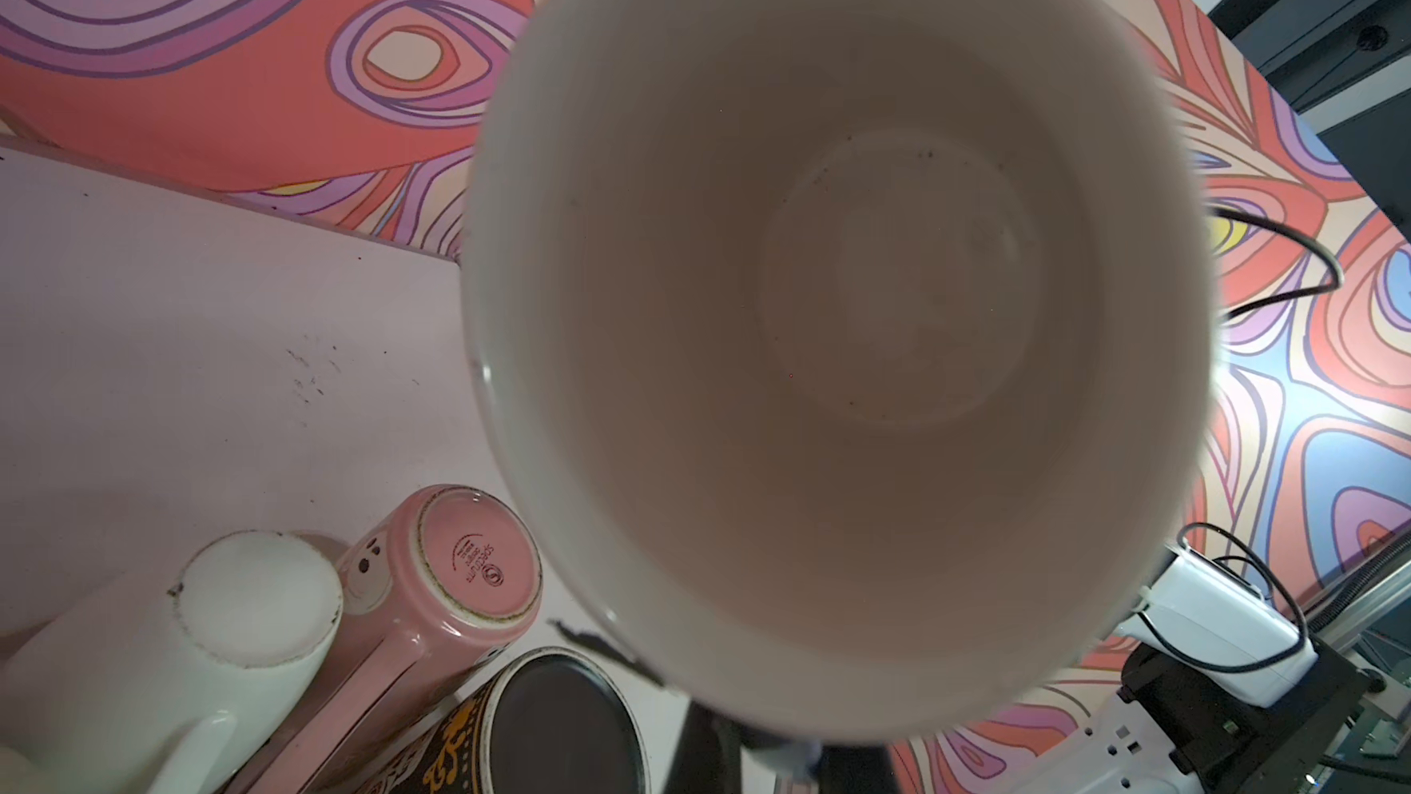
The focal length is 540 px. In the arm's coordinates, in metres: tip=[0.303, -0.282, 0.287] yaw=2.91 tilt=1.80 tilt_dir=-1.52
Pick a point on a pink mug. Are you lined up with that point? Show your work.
Pink mug: pixel (447, 572)
Where the gripper would land if it went straight down: below the picture
Gap right in the picture: about -0.050 m
Gap up in the picture: about 0.152 m
Picture right, in the arm's axes = (cos(yaw), sin(yaw)) = (cos(2.91), sin(2.91)) = (-0.973, 0.230)
Picture up, in the arm's axes = (-sin(yaw), cos(yaw)) = (-0.230, -0.973)
Move = gap right * picture right + gap up * picture up = -0.050 * (-0.973, 0.230) + 0.152 * (-0.230, -0.973) = (0.014, -0.159) m
Goal = tip + move = (0.303, -0.282) + (0.014, -0.159) = (0.317, -0.441) m
Distance to move = sqrt(0.014^2 + (-0.159)^2) = 0.160 m
Lined up (within 0.02 m)? 0.160 >= 0.02, so no
